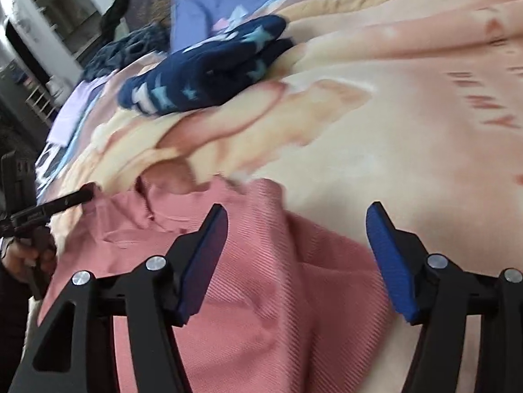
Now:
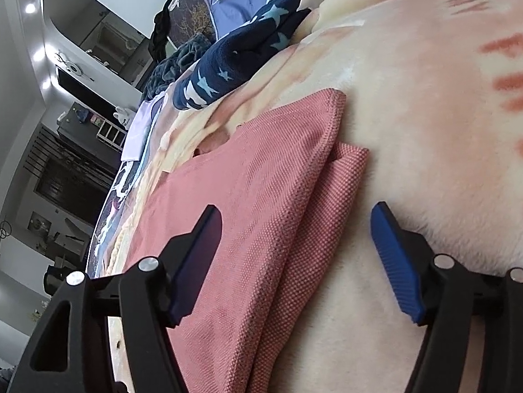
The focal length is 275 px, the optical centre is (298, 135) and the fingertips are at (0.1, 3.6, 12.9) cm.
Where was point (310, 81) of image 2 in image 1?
[319, 151]
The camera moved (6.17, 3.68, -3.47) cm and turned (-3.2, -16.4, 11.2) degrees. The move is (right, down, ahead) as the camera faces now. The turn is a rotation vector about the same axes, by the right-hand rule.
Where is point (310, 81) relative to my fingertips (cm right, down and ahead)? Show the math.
In image 1: (319, 151)
Lens distortion: small
Corrected for the turn = (319, 151) rotated by (3.2, 16.4, -11.2) degrees = (403, 123)
Parallax in x = 403 - 310 = 93 px
Pixels from centre = 403 - 298 = 105 px
Depth = (focal length * move right - pixels from centre * move ahead) / parallax = (275 * 6.17 - 105 * (-3.47)) / 93 = (1696.75 - (-364.35)) / 93 = 2061.1 / 93 = 22.2 cm
Right of the camera = (x - centre x) * depth / focal length = (310 - 298) * 22.2 / 275 = 1.0 cm
Down from the camera = (y - centre y) * depth / focal length = (81 - 135) * 22.2 / 275 = -4.4 cm
From the fingertips = (right, down, depth) - fingertips = (1.0, -4.4, 22.2) - (0.1, 3.6, 12.9) = (0.9, -8.0, 9.3) cm
Between the fingers? no
